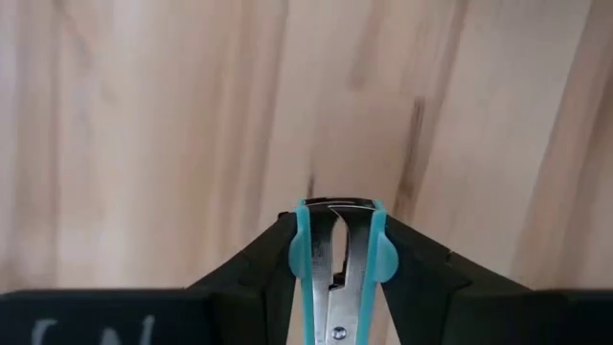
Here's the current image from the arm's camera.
The stapler remover near x=334, y=287 lies at a distance from pixel x=581, y=135 of about 11.4 cm.
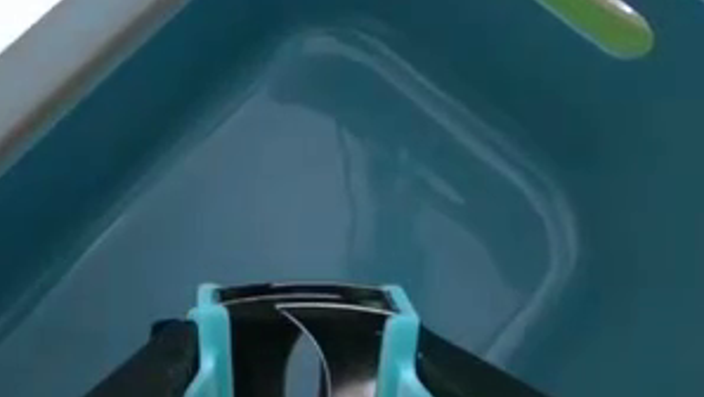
Pixel x=367, y=62 lies at a distance from pixel x=679, y=372 of about 12.7 cm.
